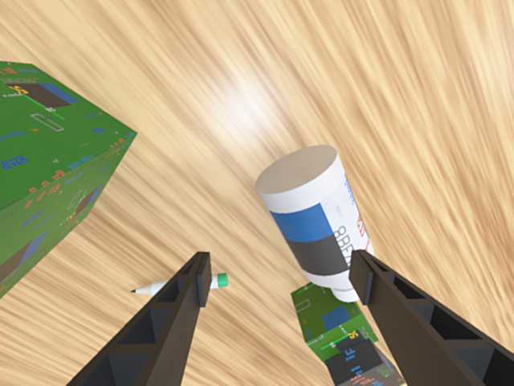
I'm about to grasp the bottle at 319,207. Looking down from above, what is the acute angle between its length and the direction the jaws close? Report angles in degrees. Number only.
64
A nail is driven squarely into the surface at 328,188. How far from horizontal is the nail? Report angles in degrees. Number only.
68
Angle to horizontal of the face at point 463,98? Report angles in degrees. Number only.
0
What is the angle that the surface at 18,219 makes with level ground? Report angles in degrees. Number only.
90
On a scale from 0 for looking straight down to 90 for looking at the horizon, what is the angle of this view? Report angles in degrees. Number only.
25
